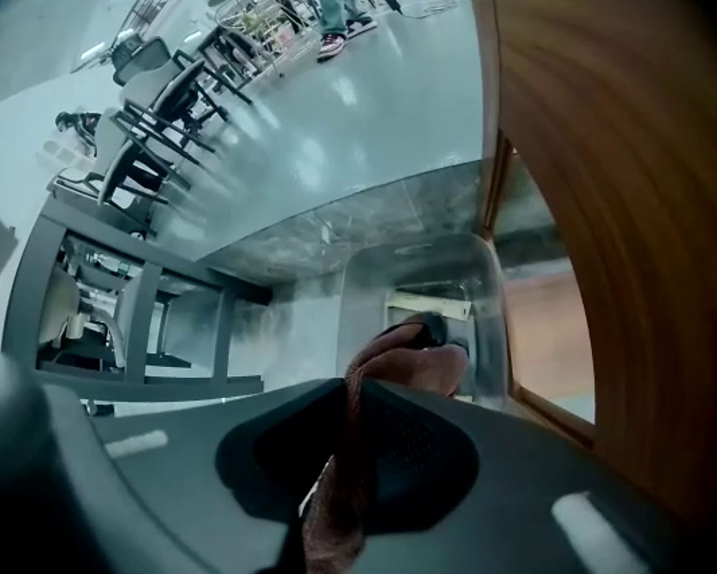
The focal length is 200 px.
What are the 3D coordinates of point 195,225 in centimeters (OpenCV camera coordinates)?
(-63.3, -23.5, 63.4)

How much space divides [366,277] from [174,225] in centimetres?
109.6

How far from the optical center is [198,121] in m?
1.298

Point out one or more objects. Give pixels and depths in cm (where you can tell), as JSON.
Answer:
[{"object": "reddish-brown towel", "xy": [406, 364]}, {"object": "basket", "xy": [370, 301], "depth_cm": 48.9}]

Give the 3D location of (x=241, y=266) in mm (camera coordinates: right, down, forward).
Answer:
(-376, -63, 592)

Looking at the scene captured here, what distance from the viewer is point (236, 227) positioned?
47.1cm

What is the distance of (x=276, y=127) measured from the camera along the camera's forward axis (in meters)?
0.590

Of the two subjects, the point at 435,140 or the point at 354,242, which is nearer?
the point at 435,140

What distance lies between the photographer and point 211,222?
56.2 centimetres

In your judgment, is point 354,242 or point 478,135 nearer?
point 478,135

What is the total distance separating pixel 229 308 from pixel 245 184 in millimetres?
400

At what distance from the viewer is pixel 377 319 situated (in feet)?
1.704

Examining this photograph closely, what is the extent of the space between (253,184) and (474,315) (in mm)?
701

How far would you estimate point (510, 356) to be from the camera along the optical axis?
0.899 ft

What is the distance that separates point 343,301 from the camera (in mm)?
381

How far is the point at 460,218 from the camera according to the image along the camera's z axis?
0.385 meters

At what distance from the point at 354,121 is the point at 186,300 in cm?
95.4

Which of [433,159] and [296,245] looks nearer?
[433,159]
